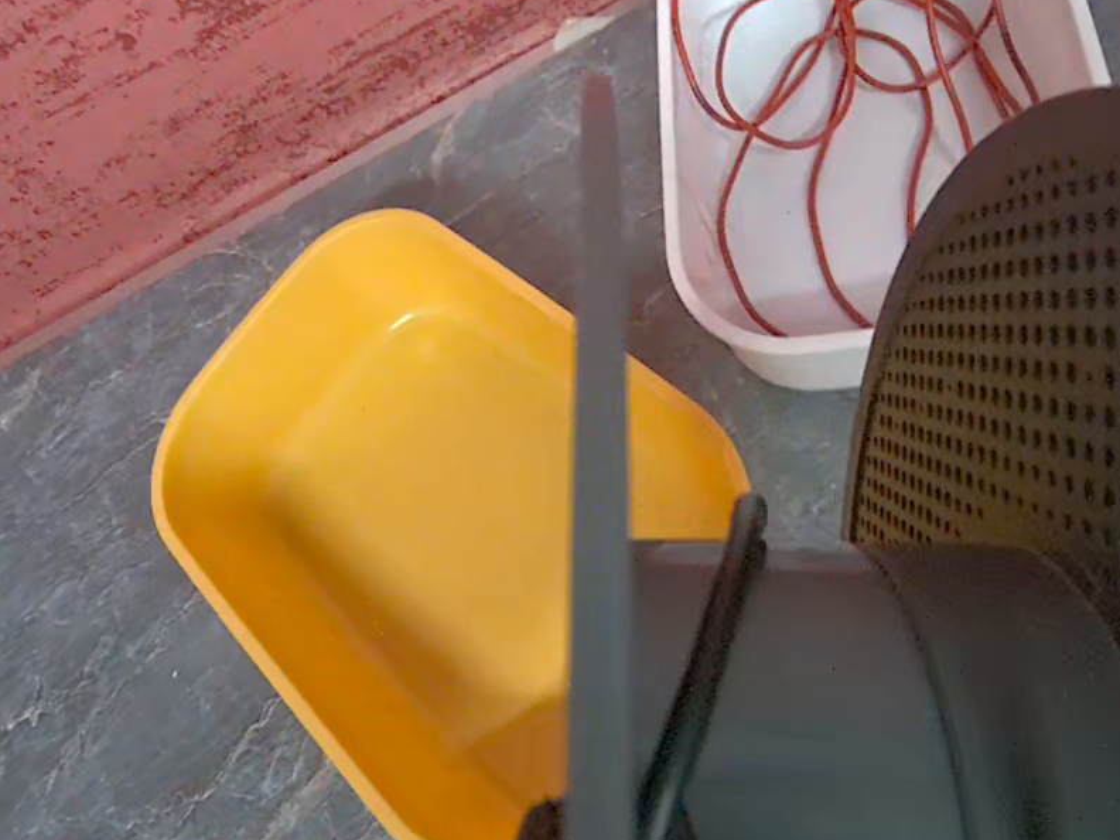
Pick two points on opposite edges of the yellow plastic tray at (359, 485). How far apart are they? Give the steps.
Real span ≈ 21.9 cm
Edge pixels: (355, 788), (367, 216)
Apparent span = √((367 − 355)² + (788 − 216)²) = 572 px
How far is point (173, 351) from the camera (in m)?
0.52
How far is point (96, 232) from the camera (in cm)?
55.5
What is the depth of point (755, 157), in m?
0.45
